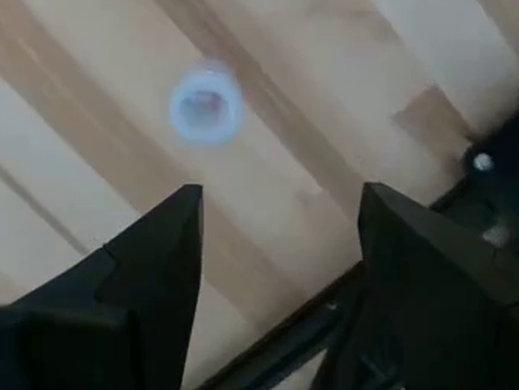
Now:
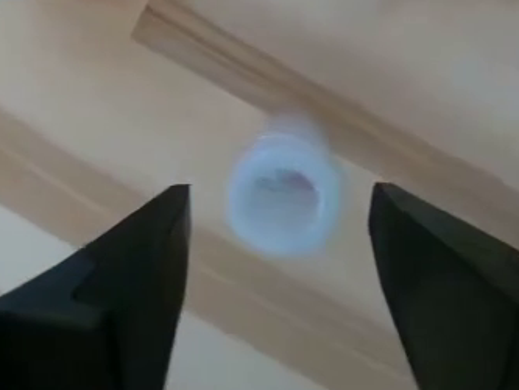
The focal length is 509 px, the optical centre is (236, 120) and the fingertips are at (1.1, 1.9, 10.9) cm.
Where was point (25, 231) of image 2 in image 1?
out of view
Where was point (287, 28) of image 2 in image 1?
[236, 4]
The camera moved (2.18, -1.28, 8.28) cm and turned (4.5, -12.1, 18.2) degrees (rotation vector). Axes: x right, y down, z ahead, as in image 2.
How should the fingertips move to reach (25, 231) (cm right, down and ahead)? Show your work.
Match in image 1: out of view, so can't triangulate
Depth by eye ≈ 22.1 cm
Right of the camera = (x − centre x) × depth / focal length = (25 − 236) × 22.1 / 509 = -9.2 cm
Down from the camera = (y − centre y) × depth / focal length = (231 − 120) × 22.1 / 509 = 4.8 cm
Offset = (right, down, depth) − fingertips = (-9.2, 4.8, 22.1) − (1.1, 1.9, 10.9) = (-10.3, 2.9, 11.2) cm
Between the fingers? no
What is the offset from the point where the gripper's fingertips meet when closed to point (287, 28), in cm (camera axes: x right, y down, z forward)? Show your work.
Match in image 1: (236, 4)
Lens distortion: small
Corrected for the turn = (236, 4) rotated by (-4.5, 12.1, -18.2) degrees = (312, 32)
Shift in x = 312 − 287 = 25 px
Pixels from centre = 312 − 236 = 76 px
Depth = (focal length × move right − pixels from centre × move ahead) / shift = (509 × 2.18 − 76 × 8.28) / 25 = (1109.62 − 629.28) / 25 = 480.34 / 25 = 19.2 cm
Right of the camera = (x − centre x) × depth / focal length = (287 − 236) × 19.2 / 509 = 1.9 cm
Down from the camera = (y − centre y) × depth / focal length = (28 − 120) × 19.2 / 509 = -3.5 cm
Offset = (right, down, depth) − fingertips = (1.9, -3.5, 19.2) − (1.1, 1.9, 10.9) = (0.8, -5.4, 8.3) cm
Between the fingers? no
